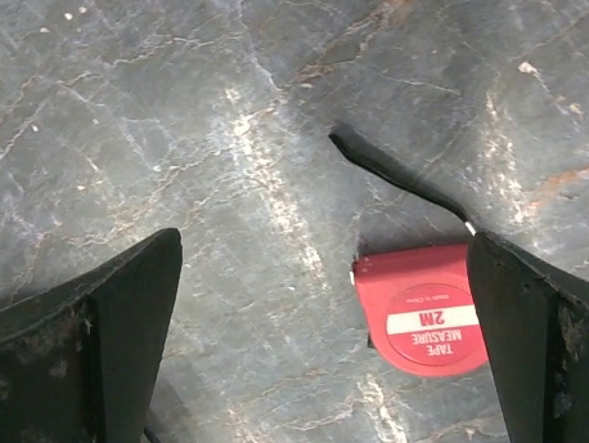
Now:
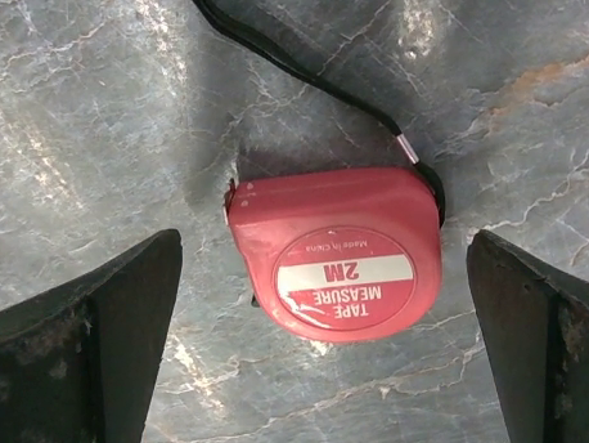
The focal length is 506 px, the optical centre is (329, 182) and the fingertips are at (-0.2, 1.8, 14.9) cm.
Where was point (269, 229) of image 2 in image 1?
[381, 287]
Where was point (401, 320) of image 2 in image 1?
[477, 357]
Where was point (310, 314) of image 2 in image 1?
[410, 353]
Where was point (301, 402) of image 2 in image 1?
[401, 441]
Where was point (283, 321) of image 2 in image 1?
[390, 359]
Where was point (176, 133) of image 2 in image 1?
[318, 224]
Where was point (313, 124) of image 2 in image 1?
[408, 216]
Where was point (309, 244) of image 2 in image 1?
[408, 297]
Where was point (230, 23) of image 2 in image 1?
[355, 156]
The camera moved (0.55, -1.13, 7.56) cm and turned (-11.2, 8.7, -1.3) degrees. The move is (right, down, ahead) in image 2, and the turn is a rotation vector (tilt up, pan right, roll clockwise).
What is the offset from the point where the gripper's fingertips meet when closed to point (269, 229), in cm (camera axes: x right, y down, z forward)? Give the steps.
Match in image 1: (381, 287)
Lens distortion: small
Without the rotation = (381, 287) rotated by (11.2, -8.7, 1.3) degrees = (302, 187)
Disparity in y = 187 - 229 = -42 px
Pixels from centre = 187 - 182 = 5 px
Depth = (focal length * move down - pixels from centre * move ahead) / disparity = (506 * (-1.13) - 5 * 7.56) / (-42) = (-571.78 - 37.8) / (-42) = -609.58 / (-42) = 14.5 cm
Right of the camera = (x - centre x) * depth / focal length = (269 - 329) * 14.5 / 506 = -1.7 cm
Down from the camera = (y - centre y) * depth / focal length = (229 - 182) * 14.5 / 506 = 1.3 cm
From the fingertips = (right, down, depth) - fingertips = (-1.7, 1.3, 14.5) - (-0.2, 1.8, 14.9) = (-1.5, -0.5, -0.4) cm
Would the fingertips close on that exact spot? yes
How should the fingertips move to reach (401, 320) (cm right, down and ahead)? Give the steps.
Match in image 1: (477, 357)
Lens distortion: small
Without the rotation = (477, 357) rotated by (11.2, -8.7, 1.3) degrees = (389, 250)
Disparity in y = 250 - 320 = -70 px
Pixels from centre = 250 - 182 = 68 px
Depth = (focal length * move down - pixels from centre * move ahead) / disparity = (506 * (-1.13) - 68 * 7.56) / (-70) = (-571.78 - 514.08) / (-70) = -1085.86 / (-70) = 15.5 cm
Right of the camera = (x - centre x) * depth / focal length = (401 - 329) * 15.5 / 506 = 2.2 cm
Down from the camera = (y - centre y) * depth / focal length = (320 - 182) * 15.5 / 506 = 4.2 cm
From the fingertips = (right, down, depth) - fingertips = (2.2, 4.2, 15.5) - (-0.2, 1.8, 14.9) = (2.4, 2.4, 0.6) cm
Would the fingertips close on that exact spot? no
